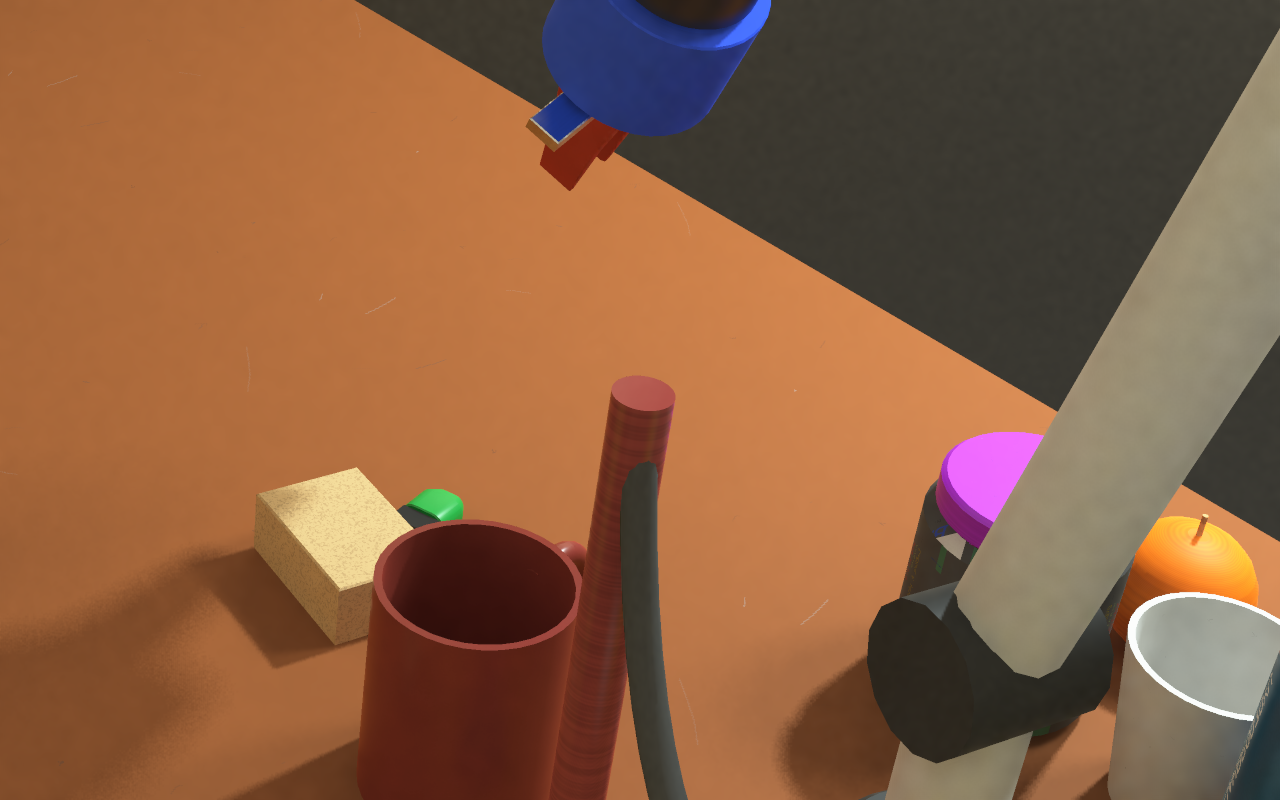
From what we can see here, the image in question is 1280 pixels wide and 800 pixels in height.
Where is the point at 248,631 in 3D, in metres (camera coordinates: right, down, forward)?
(-0.158, 0.094, 0.858)

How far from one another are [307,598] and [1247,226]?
45.1 centimetres

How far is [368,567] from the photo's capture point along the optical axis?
2.809 ft

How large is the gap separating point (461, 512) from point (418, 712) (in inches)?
7.65

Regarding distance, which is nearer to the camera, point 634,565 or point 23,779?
point 634,565

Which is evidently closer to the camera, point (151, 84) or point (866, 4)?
point (151, 84)

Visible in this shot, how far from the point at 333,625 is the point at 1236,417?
2182 millimetres

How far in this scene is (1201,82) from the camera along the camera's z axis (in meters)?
3.814

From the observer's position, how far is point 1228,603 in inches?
32.99

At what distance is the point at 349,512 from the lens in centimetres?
88.6

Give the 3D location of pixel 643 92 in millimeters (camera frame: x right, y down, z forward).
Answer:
(1, -114, 789)

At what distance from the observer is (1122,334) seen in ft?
1.954

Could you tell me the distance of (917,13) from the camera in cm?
390.9

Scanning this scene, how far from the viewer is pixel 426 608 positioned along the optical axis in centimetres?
79.8

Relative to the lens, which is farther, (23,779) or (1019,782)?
(1019,782)

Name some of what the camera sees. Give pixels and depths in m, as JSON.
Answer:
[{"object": "box", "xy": [328, 546], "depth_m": 0.864}]

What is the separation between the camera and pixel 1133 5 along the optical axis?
4099mm

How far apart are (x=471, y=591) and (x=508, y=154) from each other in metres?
0.501
